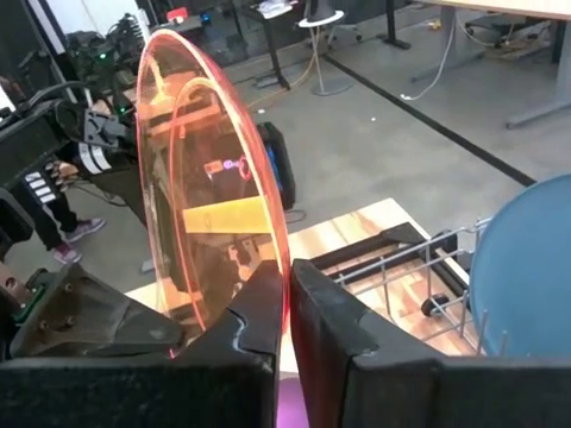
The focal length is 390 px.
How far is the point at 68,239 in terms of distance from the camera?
2.60 meters

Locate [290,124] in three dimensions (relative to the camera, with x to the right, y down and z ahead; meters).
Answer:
(0.041, -0.787, 3.395)

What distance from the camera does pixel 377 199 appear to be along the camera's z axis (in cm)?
226.6

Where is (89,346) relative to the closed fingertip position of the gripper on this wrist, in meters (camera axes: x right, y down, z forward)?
(-0.106, 0.052, 0.086)

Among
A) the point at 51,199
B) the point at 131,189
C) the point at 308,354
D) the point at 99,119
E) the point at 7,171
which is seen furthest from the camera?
the point at 51,199

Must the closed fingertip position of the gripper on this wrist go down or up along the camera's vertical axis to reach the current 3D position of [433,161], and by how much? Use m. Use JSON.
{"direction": "up", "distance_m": 0.344}

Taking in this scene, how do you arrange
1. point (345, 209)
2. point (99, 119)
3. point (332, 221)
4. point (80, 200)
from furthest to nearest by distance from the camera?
point (80, 200) → point (345, 209) → point (332, 221) → point (99, 119)

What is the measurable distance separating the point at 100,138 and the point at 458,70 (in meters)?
3.64

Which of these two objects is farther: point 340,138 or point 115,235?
point 340,138

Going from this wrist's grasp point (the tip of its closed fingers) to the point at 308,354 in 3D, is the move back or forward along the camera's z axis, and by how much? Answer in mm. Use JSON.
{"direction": "back", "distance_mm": 26}

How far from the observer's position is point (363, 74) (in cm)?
388.4

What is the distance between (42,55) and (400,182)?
2499 mm

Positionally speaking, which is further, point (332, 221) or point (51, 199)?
point (51, 199)

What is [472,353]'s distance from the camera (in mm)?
554

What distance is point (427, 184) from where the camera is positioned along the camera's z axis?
2.26m

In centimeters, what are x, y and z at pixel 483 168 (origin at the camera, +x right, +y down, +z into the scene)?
(111.8, -26.1, 225.7)

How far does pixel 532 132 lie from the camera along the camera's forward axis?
241.9 cm

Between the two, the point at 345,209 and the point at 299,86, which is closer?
the point at 345,209

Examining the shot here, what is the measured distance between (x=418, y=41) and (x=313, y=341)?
4729mm

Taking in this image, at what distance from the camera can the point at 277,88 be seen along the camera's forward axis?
414.6cm

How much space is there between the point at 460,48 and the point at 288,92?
165.4cm

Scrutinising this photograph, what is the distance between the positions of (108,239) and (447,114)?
2534 mm

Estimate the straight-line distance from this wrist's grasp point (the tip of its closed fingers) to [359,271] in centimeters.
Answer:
56.3

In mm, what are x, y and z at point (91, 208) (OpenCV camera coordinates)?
(-1547, -43, 2967)

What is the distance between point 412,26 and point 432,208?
3391 mm

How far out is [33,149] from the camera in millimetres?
311

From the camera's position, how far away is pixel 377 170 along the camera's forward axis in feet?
8.18
